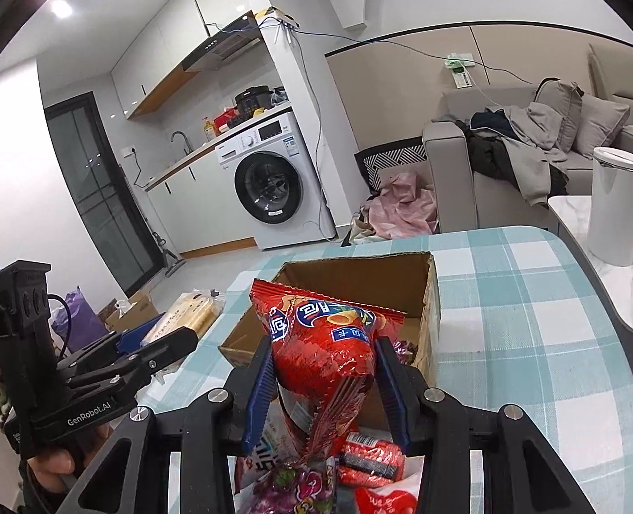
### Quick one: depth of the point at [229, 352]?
Roughly 0.225 m

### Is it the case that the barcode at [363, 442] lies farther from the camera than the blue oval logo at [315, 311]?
Yes

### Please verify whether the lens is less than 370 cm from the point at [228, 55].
Yes

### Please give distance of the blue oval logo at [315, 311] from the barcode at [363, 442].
Roughly 0.139 m

